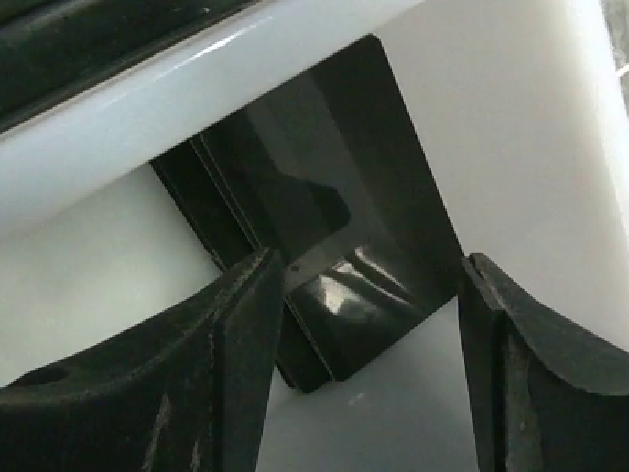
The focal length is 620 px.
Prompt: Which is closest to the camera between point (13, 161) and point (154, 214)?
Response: point (13, 161)

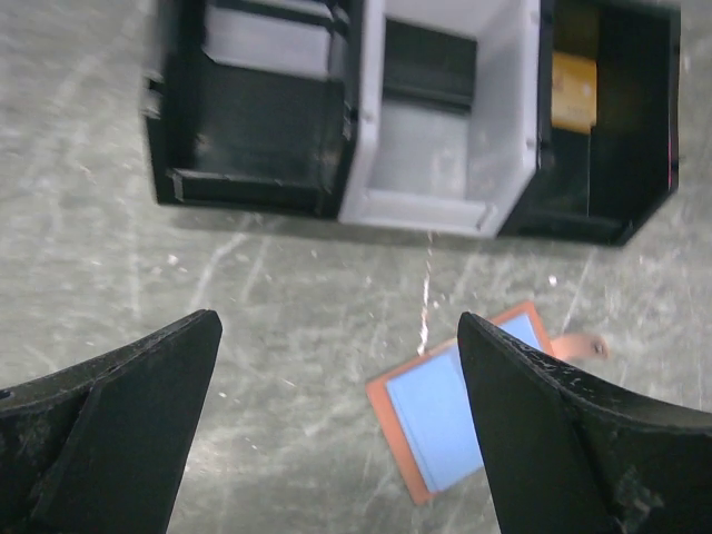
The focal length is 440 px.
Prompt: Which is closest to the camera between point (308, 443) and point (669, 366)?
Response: point (308, 443)

